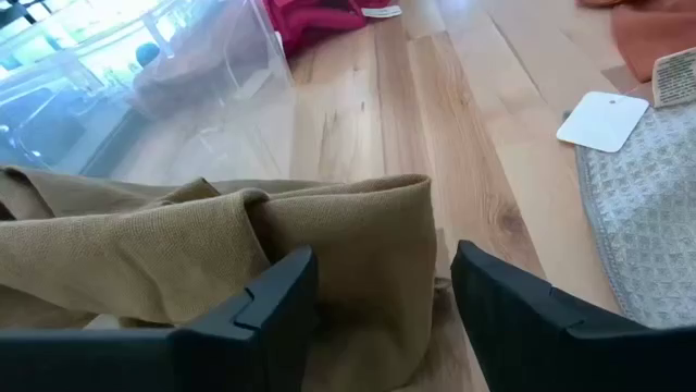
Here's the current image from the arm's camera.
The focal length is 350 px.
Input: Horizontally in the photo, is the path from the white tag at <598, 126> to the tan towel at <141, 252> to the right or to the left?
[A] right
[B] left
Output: B
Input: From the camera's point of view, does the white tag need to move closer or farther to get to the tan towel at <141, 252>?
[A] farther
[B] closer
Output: B
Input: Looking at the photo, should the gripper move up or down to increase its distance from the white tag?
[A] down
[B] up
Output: A
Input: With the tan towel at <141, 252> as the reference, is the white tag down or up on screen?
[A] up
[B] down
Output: A
